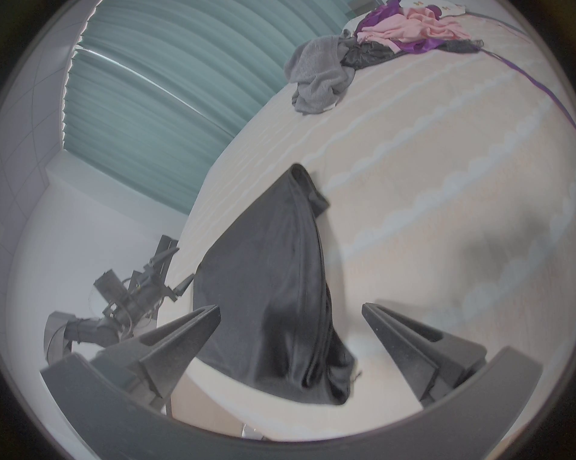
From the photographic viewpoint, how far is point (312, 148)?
22.4 cm

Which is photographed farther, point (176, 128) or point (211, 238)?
point (176, 128)

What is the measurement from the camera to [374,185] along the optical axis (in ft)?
0.422

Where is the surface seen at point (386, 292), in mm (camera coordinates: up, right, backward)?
(-42, 66, -91)

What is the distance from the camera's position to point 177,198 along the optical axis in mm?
2033

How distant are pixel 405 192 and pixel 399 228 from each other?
3.2cm

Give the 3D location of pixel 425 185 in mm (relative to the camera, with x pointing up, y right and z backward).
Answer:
(35, 107, -95)

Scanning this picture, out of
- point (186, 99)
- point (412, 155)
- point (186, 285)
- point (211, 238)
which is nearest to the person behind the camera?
point (412, 155)

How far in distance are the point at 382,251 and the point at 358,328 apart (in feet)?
0.191

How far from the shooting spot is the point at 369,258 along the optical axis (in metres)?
0.109

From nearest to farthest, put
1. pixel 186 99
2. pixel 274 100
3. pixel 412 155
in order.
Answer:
pixel 412 155, pixel 274 100, pixel 186 99

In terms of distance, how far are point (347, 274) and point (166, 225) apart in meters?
2.707

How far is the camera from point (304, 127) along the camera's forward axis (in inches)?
10.97

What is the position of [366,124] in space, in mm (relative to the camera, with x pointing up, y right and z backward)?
(135, 100, -164)

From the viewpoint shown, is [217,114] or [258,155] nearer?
[258,155]

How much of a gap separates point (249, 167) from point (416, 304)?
0.438 m

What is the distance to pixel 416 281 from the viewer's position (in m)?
0.080

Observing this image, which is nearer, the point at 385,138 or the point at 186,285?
the point at 385,138

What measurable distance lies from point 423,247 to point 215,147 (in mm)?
1871

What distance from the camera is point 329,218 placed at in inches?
5.92

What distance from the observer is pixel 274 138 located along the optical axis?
37.2 centimetres

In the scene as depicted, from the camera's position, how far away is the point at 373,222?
11.7 centimetres

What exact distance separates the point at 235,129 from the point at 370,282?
1711mm
